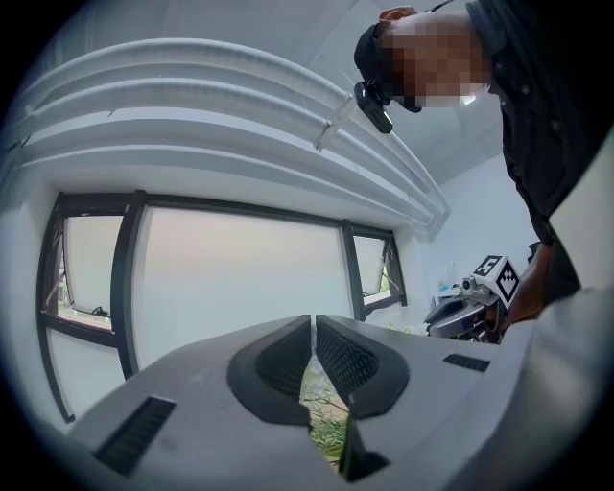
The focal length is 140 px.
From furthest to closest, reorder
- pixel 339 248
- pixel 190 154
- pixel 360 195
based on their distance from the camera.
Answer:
pixel 339 248 > pixel 360 195 > pixel 190 154

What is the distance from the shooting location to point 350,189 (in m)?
1.147

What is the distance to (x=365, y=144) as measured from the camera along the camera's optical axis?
828 mm

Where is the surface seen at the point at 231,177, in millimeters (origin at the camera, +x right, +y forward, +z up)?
(-411, 669, 358)

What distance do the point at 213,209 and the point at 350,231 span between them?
1159 mm

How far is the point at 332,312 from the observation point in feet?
3.724

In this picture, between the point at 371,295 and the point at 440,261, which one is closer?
the point at 371,295

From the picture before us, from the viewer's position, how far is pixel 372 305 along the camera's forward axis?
4.288 ft

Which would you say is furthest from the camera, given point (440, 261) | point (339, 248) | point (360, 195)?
point (440, 261)

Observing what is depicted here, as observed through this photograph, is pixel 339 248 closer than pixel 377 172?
No

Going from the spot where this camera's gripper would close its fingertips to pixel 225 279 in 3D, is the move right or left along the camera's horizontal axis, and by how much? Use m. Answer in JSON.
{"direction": "left", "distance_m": 0.524}

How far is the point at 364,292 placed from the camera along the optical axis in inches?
62.05

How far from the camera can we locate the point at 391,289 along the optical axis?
5.739ft

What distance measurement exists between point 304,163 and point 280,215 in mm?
408

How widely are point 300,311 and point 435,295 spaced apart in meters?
1.876

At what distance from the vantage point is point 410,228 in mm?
1612

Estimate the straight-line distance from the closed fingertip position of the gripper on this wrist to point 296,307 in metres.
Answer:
0.975

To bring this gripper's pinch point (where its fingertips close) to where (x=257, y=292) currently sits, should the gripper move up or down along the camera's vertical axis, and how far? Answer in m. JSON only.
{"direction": "down", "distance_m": 0.249}

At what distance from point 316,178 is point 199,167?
0.722 metres

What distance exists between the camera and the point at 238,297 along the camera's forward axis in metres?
0.817

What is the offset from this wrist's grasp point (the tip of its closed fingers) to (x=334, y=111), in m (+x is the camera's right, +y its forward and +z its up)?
(0.116, 0.462, 0.731)

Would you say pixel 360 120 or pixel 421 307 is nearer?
pixel 360 120

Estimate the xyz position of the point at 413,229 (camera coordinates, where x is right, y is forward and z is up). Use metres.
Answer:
(1.357, 1.648, 0.208)

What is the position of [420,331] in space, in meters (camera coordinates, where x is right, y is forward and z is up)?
(0.182, 0.183, -0.141)

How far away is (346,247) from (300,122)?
1.046 metres

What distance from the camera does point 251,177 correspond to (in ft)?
2.293

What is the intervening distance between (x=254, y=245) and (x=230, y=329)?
56.4 cm
